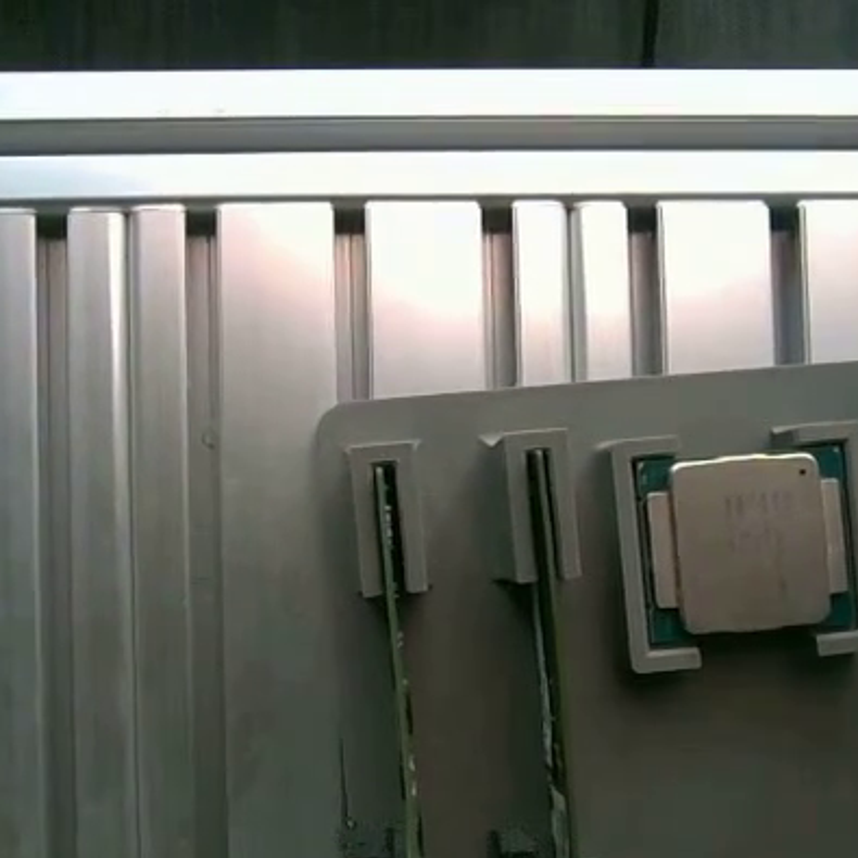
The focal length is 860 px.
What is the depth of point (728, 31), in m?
1.124
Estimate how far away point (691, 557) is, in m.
0.209
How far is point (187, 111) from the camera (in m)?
0.229
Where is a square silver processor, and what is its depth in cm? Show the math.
Pixel: (750, 522)
Edges: (747, 457), (760, 631)
Size in pixels = sqrt((760 - 747)^2 + (631 - 457)^2) = 174 px
Real size: about 4.3 cm
Distance = focal length * real size / size in pixels = 860 * 4.3 / 174 = 21.3 cm
